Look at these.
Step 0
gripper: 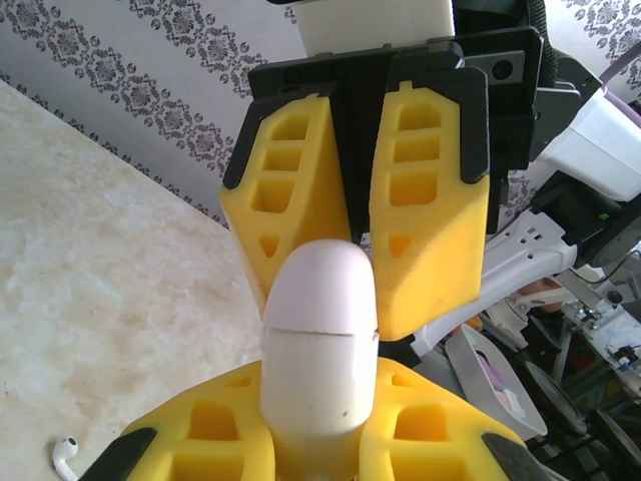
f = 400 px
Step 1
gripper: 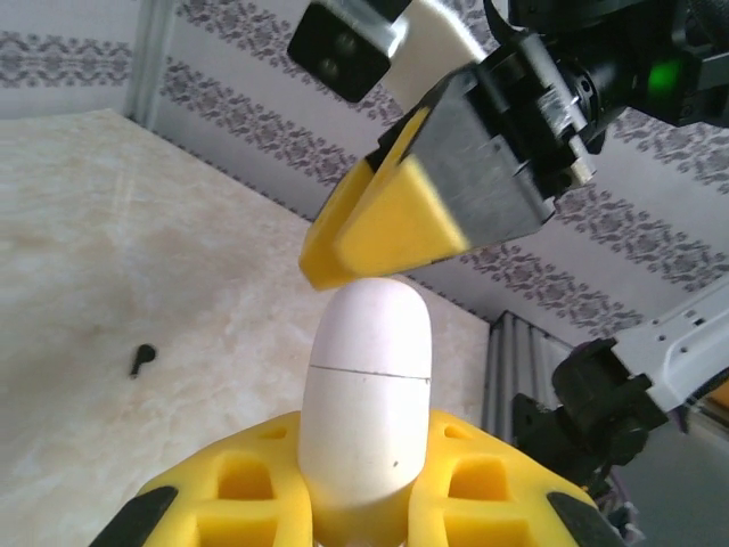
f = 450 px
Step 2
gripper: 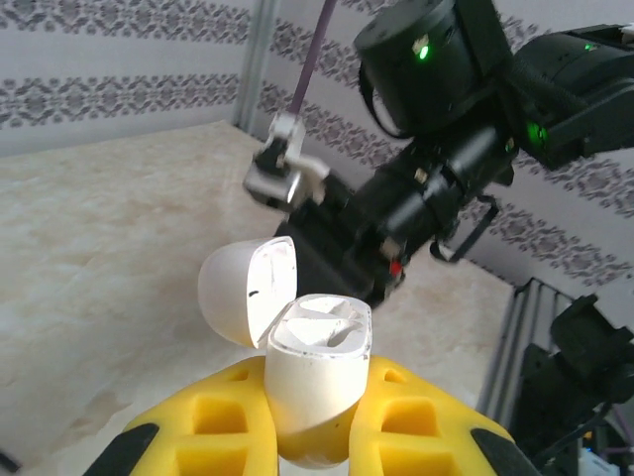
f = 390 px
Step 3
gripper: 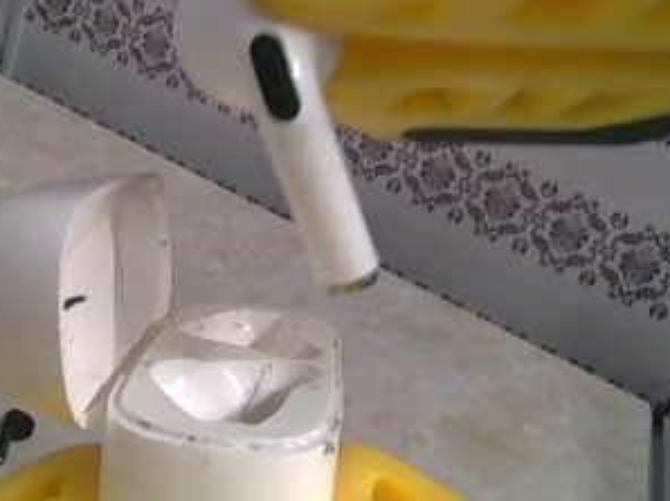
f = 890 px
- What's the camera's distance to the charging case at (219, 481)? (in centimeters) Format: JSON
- {"value_cm": 6.9}
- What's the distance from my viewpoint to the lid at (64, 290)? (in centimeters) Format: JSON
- {"value_cm": 7.3}
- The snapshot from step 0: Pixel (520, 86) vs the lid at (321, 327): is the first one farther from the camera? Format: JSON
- {"value": true}
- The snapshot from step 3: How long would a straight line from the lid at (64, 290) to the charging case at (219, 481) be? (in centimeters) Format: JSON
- {"value_cm": 2.0}
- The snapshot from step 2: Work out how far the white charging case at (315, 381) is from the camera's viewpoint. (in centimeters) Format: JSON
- {"value_cm": 6.8}
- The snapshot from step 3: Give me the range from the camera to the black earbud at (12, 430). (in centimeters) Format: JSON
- {"value_cm": 41.7}
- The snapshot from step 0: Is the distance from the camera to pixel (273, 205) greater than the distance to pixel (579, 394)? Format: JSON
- {"value": false}
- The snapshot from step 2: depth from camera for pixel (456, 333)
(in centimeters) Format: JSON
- {"value_cm": 53.8}
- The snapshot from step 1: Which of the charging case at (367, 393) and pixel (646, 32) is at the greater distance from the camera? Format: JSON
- {"value": "pixel (646, 32)"}
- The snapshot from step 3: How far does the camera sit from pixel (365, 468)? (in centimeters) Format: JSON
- {"value_cm": 8.7}
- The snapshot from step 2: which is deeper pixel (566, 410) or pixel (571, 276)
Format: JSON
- {"value": "pixel (571, 276)"}
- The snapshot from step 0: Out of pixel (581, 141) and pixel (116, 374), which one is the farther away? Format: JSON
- {"value": "pixel (116, 374)"}
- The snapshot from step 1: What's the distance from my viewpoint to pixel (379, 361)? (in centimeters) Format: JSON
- {"value_cm": 6.7}
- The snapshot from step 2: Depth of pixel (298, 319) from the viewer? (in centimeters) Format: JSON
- {"value_cm": 8.1}
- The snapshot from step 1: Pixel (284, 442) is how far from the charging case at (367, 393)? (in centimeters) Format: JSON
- {"value_cm": 2.0}
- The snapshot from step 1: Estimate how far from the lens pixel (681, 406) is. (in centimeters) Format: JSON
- {"value_cm": 66.3}
